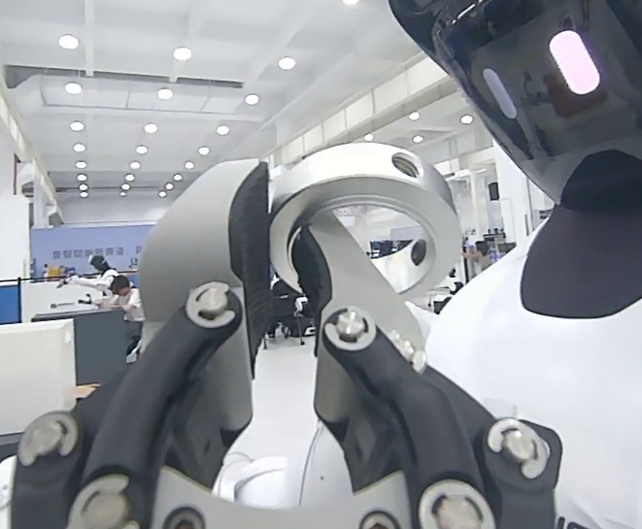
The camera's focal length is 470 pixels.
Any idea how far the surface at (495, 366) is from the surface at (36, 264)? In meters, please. around 7.194 m
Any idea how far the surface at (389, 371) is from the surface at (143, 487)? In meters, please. around 0.044 m
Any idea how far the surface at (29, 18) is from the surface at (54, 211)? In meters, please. around 2.783 m
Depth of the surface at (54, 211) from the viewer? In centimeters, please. around 667.7 cm
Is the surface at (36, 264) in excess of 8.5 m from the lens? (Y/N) N
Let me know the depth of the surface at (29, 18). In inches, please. around 200.0 in
